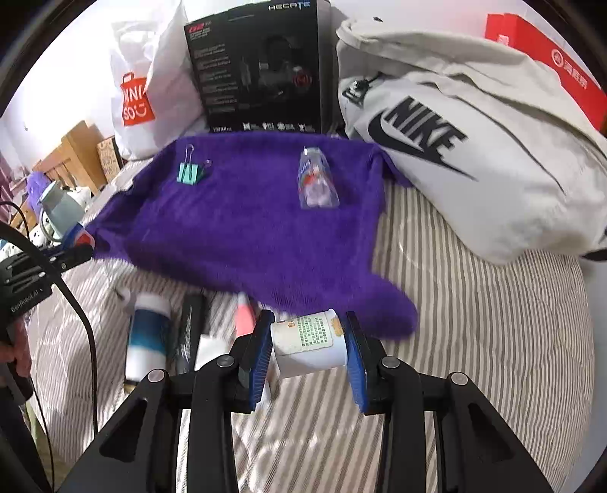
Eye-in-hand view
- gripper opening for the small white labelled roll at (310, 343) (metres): 0.031
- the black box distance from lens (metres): 0.236
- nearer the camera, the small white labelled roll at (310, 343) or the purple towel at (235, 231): small white labelled roll
